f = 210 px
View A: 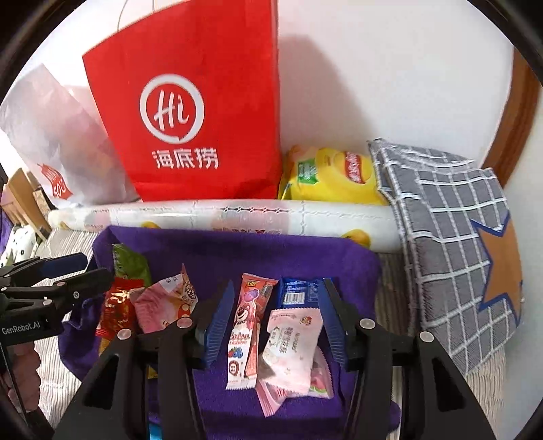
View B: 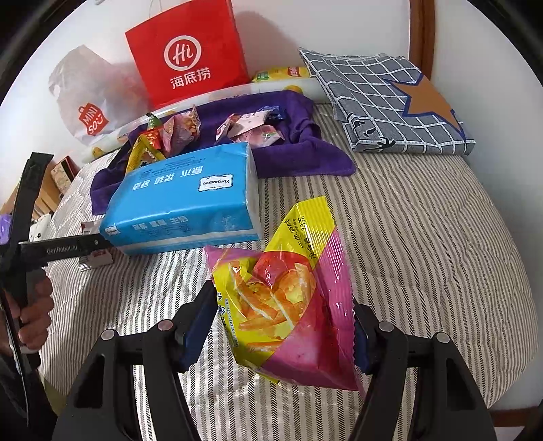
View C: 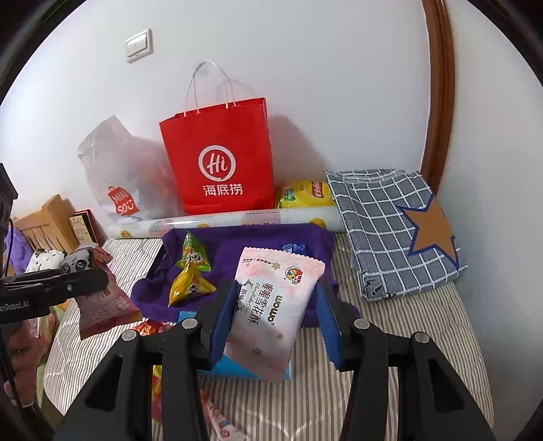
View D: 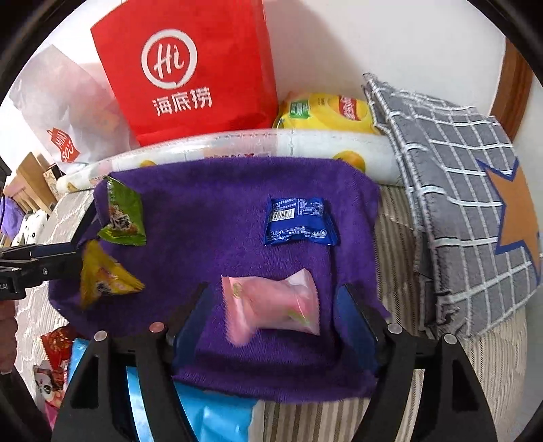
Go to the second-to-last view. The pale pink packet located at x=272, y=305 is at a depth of 0.107 meters.
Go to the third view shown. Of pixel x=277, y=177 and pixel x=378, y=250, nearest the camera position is pixel x=378, y=250.
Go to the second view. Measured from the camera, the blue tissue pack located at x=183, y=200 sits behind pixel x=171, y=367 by 0.094 meters.
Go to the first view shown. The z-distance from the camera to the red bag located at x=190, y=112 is 0.174 meters.
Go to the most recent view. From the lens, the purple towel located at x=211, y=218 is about 0.207 meters away.
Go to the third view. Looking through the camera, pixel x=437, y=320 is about 0.260 meters away.
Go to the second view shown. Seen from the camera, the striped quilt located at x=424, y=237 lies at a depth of 0.169 meters.
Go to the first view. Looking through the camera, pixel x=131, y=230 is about 0.226 meters away.
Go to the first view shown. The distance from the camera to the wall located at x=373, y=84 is 0.227 meters.
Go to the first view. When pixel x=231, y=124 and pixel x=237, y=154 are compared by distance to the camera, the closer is pixel x=231, y=124.
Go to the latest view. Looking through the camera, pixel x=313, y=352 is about 0.127 meters away.
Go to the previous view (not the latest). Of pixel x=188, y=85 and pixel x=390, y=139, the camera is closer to pixel x=188, y=85.
